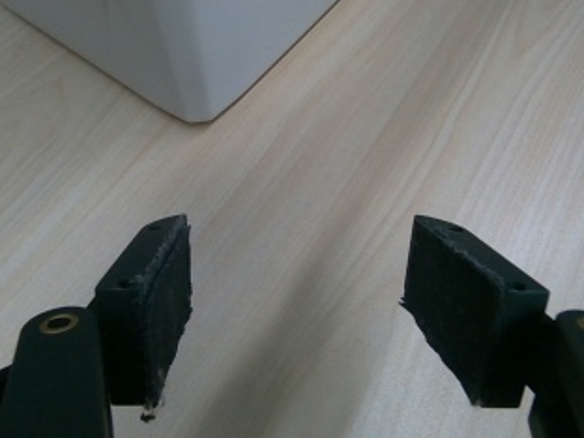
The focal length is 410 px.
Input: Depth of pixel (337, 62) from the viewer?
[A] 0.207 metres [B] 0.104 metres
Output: A
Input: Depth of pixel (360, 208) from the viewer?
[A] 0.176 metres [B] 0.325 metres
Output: A
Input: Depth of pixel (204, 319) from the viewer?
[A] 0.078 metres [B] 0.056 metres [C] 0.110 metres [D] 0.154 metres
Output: D
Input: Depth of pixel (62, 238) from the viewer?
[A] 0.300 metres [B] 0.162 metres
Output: B
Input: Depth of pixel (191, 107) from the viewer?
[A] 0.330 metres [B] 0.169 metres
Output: B
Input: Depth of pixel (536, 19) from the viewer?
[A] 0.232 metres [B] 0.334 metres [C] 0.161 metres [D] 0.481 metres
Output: A
